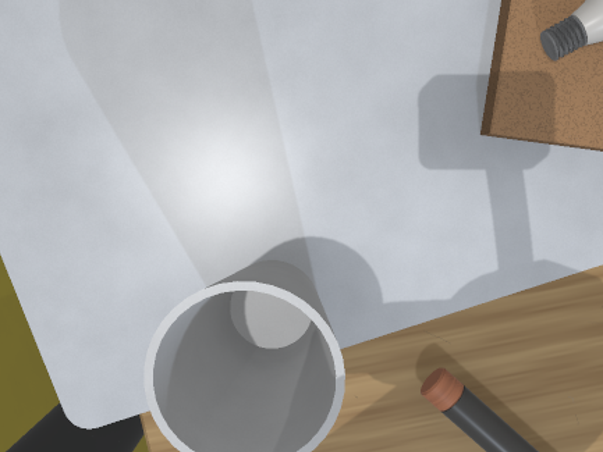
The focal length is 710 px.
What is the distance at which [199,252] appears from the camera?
0.34m

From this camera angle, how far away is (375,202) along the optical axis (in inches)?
13.23

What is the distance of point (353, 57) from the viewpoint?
33.0 centimetres

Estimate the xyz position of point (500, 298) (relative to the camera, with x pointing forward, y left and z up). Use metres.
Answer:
(0.339, -0.097, -0.035)

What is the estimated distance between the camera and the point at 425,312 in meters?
0.34

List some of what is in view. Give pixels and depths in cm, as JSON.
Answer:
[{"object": "cup", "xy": [247, 372], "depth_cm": 30.8}, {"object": "marker", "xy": [500, 441], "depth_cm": 32.8}, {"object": "bulb", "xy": [593, 21], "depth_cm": 28.5}]

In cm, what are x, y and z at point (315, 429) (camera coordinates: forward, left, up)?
(23.4, -0.5, -6.8)

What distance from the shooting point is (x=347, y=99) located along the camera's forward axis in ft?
1.09

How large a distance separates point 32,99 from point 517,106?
22.1 centimetres

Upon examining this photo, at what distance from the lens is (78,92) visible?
33.6cm

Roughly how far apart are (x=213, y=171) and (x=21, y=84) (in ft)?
0.32

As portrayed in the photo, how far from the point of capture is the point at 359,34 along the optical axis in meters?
0.33

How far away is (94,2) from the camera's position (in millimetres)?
332
